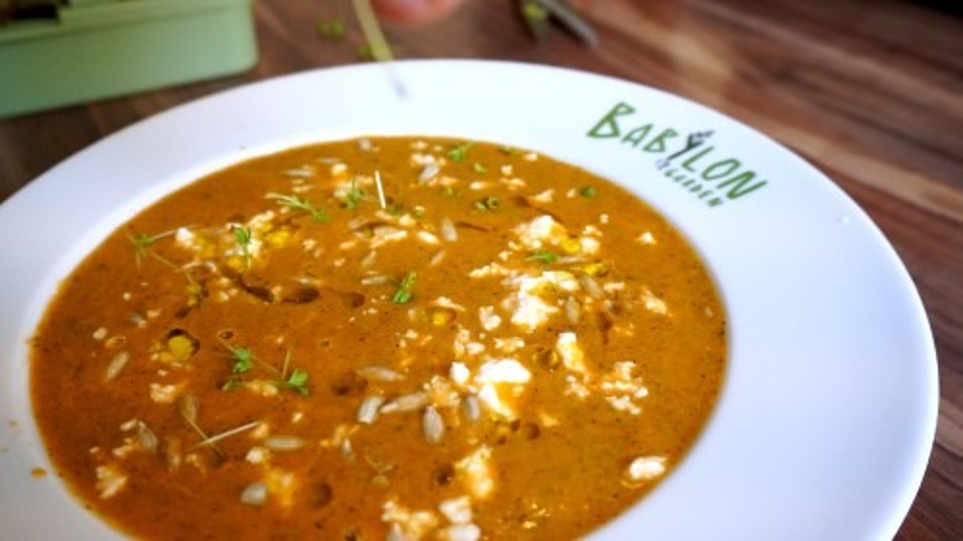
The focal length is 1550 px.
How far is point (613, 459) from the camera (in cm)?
38.3
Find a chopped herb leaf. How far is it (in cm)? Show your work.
Location: (299, 205)
Edge pixels: (270, 193), (326, 218)
Span in the image = √((326 − 270)² + (218 − 193)²) = 61 px
True span ≈ 1.9 cm
Distance = focal length × true span / span in the image = 1550 × 1.9 / 61 = 48.3 cm
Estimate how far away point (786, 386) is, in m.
0.391
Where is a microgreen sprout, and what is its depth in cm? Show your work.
Location: (249, 362)
Edge pixels: (232, 364), (307, 382)
Span in the image = √((307 − 232)² + (382 − 364)²) = 77 px
True span ≈ 2.0 cm
Distance = focal length × true span / span in the image = 1550 × 2.0 / 77 = 40.3 cm
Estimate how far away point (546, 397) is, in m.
0.398
